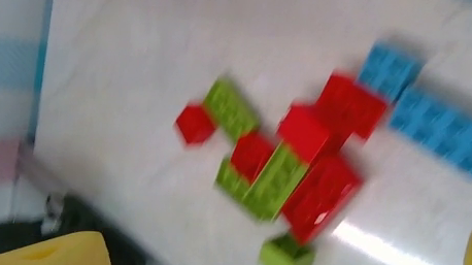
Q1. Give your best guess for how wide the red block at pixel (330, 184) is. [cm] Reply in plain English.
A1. The width of the red block at pixel (330, 184) is 3.4 centimetres.

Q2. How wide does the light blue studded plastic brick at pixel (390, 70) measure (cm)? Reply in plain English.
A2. The width across the light blue studded plastic brick at pixel (390, 70) works out to 3.3 centimetres.

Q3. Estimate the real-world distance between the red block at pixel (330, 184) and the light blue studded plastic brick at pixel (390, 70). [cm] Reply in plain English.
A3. A straight line from the red block at pixel (330, 184) to the light blue studded plastic brick at pixel (390, 70) would be 9.1 centimetres long.

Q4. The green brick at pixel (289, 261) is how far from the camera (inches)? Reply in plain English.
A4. Relative to the camera, the green brick at pixel (289, 261) sits at a depth of 11.9 inches.

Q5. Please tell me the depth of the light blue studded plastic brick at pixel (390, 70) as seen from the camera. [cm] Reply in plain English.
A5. The camera is separated from the light blue studded plastic brick at pixel (390, 70) by 26.8 centimetres.

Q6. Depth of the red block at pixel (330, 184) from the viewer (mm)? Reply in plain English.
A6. The red block at pixel (330, 184) appears at a camera distance of 291 millimetres.

